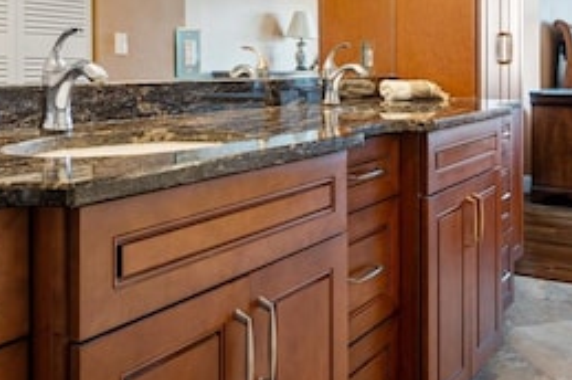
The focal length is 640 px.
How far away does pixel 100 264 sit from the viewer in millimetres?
833

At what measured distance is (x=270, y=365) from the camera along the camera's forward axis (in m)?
1.09

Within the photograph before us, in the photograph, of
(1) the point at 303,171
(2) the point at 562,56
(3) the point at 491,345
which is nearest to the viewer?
(1) the point at 303,171

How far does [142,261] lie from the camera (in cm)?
89

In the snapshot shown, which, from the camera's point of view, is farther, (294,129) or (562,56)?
(562,56)

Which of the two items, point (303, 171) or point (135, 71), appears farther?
point (135, 71)

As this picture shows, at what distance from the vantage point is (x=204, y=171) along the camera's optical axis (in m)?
0.94

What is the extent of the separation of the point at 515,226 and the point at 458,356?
53.4 inches

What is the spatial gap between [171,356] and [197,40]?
3.77 feet

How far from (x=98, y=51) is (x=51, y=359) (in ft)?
3.19

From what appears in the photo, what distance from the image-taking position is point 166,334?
928 mm

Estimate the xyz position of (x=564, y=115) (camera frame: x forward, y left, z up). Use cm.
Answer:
(426, -197, 52)

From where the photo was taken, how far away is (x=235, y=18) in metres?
1.99

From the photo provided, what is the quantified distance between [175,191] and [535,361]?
1737mm

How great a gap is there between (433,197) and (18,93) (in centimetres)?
100

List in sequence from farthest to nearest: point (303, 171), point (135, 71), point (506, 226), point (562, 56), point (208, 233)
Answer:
point (562, 56), point (506, 226), point (135, 71), point (303, 171), point (208, 233)

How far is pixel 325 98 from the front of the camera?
246 centimetres

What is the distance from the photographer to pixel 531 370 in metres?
2.15

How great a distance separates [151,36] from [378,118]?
0.65 meters

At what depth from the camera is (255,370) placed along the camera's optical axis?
108 cm

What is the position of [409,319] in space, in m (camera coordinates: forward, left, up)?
(1.67, -0.32, -0.32)

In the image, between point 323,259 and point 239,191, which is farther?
point 323,259

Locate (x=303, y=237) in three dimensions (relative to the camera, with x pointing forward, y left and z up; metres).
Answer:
(1.18, -0.04, -0.08)
